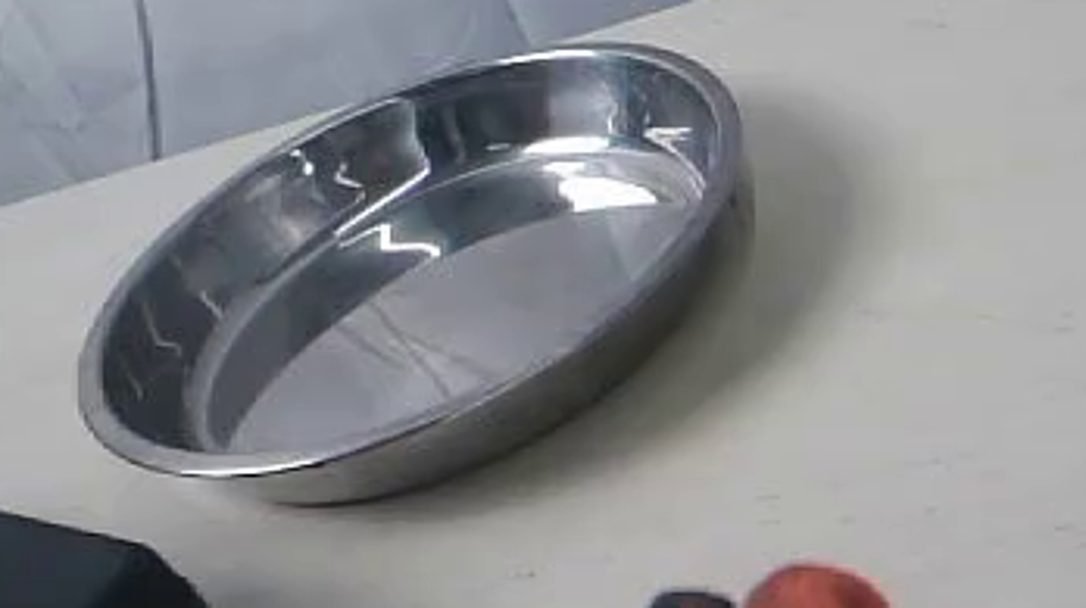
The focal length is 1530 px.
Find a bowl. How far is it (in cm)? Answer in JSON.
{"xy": [422, 263], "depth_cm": 57.9}
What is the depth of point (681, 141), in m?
0.546
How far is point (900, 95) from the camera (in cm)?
56.6
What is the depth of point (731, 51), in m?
0.639
